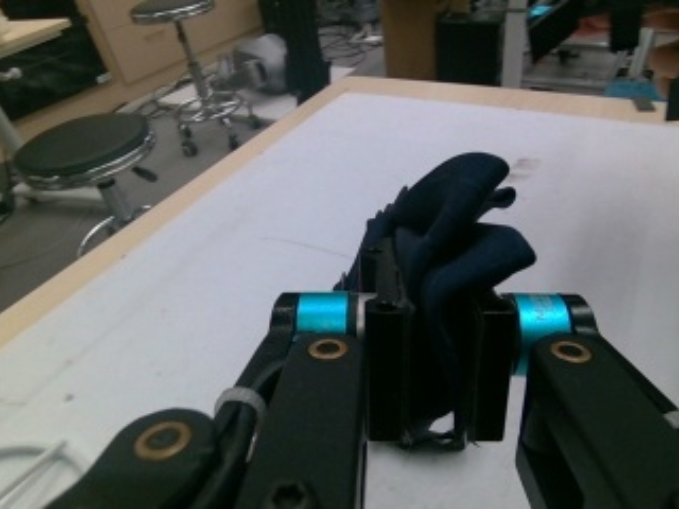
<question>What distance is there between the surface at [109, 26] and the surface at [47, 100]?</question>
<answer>Around 0.51 m.</answer>
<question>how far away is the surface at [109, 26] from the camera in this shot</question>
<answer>Around 2.51 m.</answer>
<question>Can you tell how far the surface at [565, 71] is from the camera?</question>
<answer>Around 2.18 m.</answer>
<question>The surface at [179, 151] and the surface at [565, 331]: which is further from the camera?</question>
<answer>The surface at [179, 151].</answer>
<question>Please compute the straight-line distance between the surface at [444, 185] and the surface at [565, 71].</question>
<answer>Around 2.51 m.</answer>
